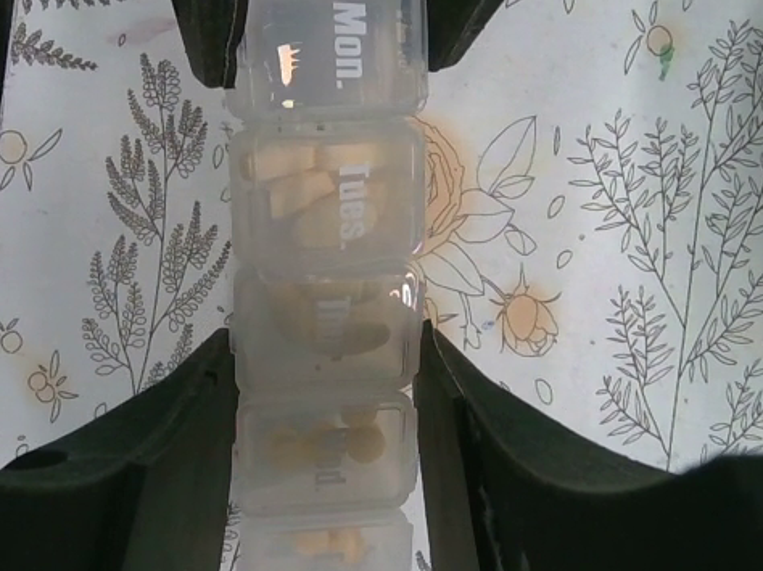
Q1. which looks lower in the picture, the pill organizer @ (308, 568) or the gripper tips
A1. The pill organizer @ (308, 568)

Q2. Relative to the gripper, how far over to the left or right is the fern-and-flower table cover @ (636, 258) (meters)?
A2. right: 0.090

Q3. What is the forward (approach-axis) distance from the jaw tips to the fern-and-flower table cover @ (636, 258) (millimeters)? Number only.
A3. 40

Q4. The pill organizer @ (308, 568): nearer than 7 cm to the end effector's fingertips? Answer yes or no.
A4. Yes

